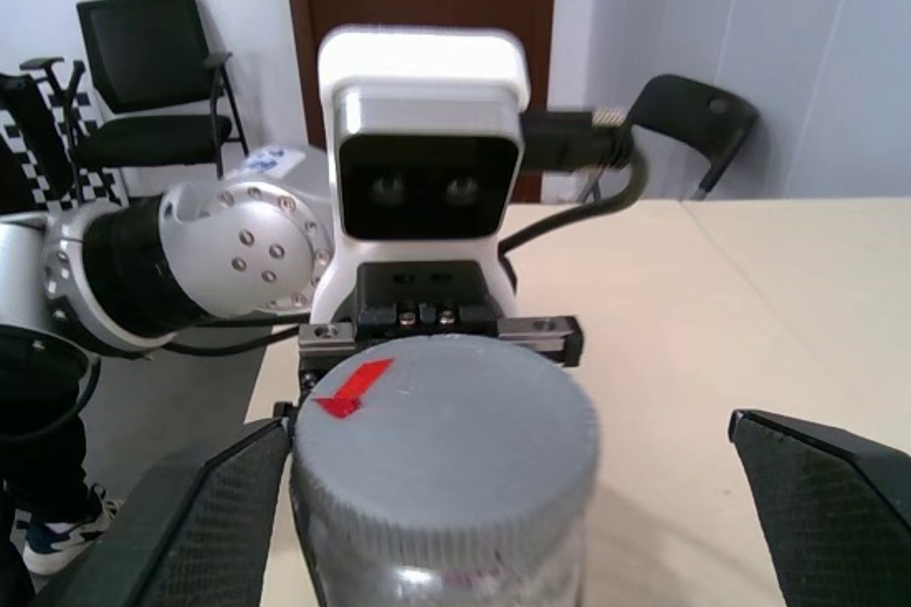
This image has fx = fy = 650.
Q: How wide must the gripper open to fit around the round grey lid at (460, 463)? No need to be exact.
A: 4cm
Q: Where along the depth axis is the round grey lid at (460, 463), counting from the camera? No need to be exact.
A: 9cm
